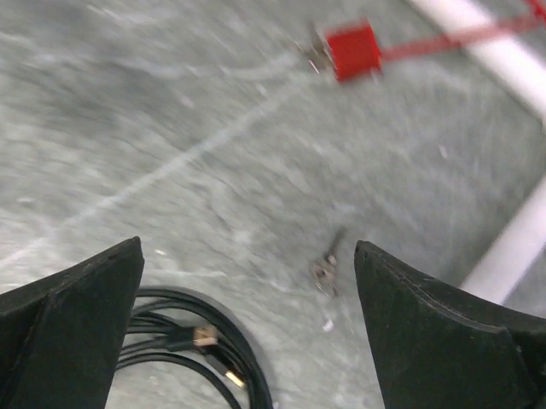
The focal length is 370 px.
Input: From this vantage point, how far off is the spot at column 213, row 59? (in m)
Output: roughly 0.266 m
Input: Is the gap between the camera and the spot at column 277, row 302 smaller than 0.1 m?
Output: no
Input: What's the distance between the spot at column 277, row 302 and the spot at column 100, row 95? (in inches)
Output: roughly 7.6 in
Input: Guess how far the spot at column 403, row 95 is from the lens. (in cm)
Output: roughly 27.8 cm
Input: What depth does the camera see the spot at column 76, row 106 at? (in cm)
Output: roughly 25.5 cm
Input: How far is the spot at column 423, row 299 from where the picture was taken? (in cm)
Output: roughly 8.8 cm
